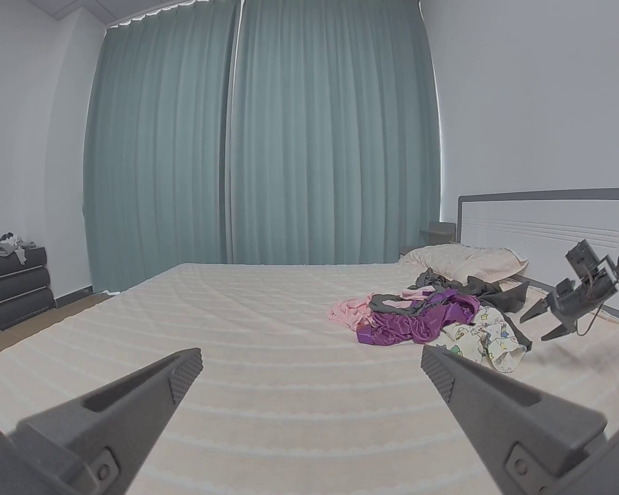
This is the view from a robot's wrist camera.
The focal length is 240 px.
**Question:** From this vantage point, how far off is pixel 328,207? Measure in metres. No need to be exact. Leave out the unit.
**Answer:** 1.8

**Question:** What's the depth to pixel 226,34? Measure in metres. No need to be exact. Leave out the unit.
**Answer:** 1.6

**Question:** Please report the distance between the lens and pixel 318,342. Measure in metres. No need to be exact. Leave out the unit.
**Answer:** 0.6

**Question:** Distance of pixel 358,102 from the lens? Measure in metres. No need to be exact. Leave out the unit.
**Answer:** 1.7

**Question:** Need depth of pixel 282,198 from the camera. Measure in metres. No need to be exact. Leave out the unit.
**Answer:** 1.8

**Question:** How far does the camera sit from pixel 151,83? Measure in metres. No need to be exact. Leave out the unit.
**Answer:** 1.6

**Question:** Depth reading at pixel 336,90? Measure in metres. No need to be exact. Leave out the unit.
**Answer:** 1.7

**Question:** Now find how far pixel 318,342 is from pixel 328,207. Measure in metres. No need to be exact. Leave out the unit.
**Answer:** 1.3

